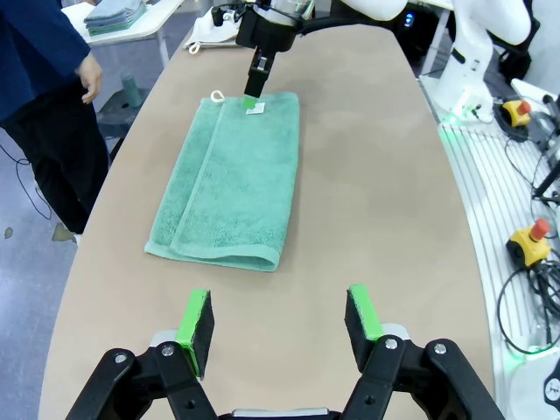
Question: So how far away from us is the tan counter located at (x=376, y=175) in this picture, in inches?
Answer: about 19.4in

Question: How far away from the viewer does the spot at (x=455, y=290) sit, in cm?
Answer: about 38.7cm

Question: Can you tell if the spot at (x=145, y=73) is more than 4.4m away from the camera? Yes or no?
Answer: no

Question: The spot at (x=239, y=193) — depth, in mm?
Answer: about 466mm

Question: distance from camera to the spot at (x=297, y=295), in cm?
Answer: about 38.5cm

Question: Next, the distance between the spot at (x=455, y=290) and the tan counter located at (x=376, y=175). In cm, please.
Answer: about 21.7cm

